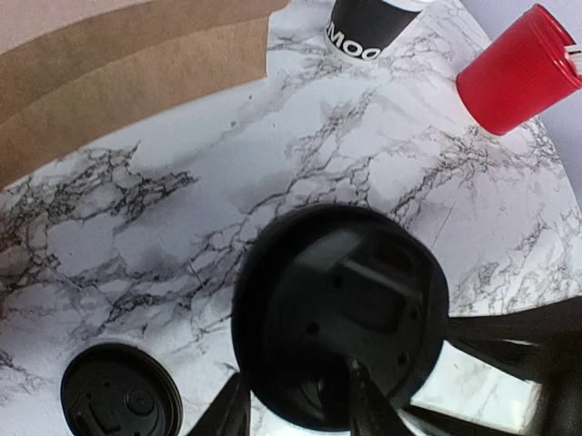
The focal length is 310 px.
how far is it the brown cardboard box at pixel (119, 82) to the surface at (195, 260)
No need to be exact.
around 5 in
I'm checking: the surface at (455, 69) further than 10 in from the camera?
yes
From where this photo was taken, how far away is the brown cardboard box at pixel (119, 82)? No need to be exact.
around 7 in
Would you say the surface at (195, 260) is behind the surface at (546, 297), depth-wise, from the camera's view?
no
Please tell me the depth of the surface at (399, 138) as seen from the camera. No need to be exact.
around 11 in
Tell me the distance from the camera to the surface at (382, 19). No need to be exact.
around 9 in
